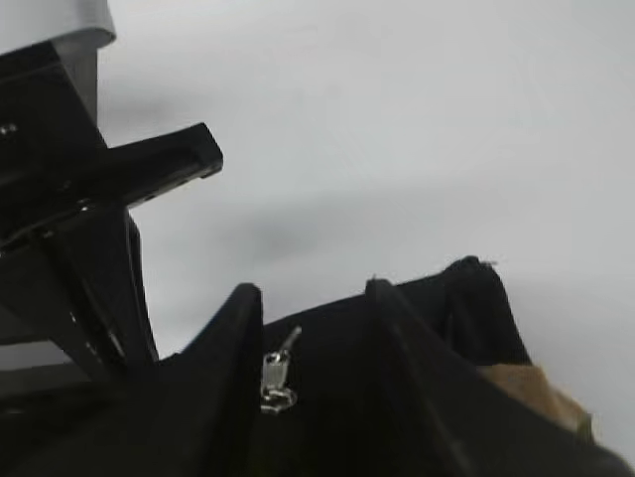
Operator: the camera and the surface at (127, 279) more than 40 cm apart? Answer yes or no.
Robot: No
Operator: Kindly provide the distance between the surface at (392, 373) and the surface at (205, 296). Report lengths in centimeters. Roughly is fine.
Robot: Roughly 32 cm
Operator: From the viewpoint of this shot, is the surface at (205, 296) under 20 cm away? Answer yes or no.
Robot: No
Operator: What is the distance between the camera and the surface at (342, 195)? Report lengths in centimeters. Roughly is fine.
Robot: Roughly 41 cm
